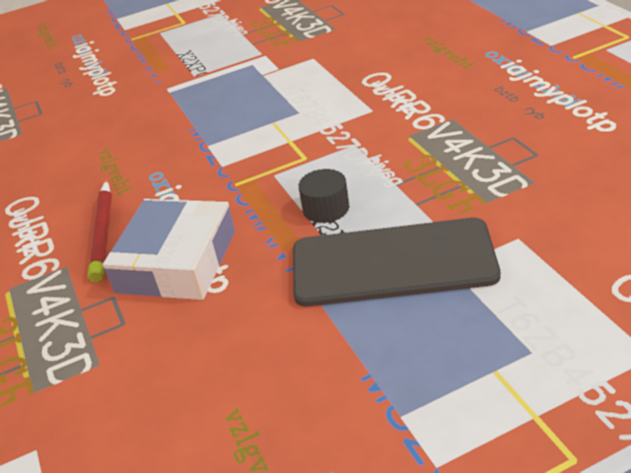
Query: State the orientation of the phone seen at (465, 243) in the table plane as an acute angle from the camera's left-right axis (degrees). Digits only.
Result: 1
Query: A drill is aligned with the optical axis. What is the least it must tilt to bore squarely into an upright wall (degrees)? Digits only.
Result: 39
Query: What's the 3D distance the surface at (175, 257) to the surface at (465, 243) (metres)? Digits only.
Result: 0.21
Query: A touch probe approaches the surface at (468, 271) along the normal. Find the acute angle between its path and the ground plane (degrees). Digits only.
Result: 90
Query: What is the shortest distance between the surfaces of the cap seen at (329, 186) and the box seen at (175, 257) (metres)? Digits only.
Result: 0.06
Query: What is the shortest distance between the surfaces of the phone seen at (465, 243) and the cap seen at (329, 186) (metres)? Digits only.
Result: 0.02
